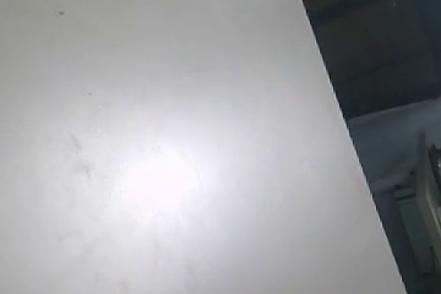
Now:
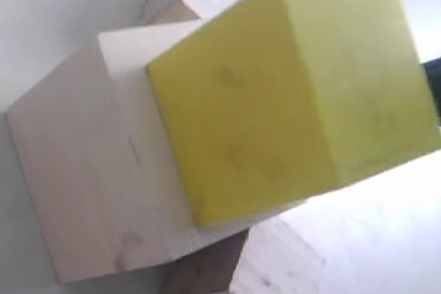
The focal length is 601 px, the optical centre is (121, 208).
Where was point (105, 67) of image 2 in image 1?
out of view
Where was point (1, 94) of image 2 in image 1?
out of view
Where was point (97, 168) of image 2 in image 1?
out of view
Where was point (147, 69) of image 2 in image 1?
out of view
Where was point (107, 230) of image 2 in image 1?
out of view
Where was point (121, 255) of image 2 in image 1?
out of view
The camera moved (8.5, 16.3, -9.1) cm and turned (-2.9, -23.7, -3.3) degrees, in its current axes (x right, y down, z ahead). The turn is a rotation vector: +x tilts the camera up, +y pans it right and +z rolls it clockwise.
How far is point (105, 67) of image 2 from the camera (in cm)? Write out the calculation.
Same point in image 1: out of view, so can't triangulate
Depth ≈ 19.6 cm
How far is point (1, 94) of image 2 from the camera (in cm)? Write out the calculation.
Same point in image 1: out of view, so can't triangulate
Depth ≈ 26.5 cm
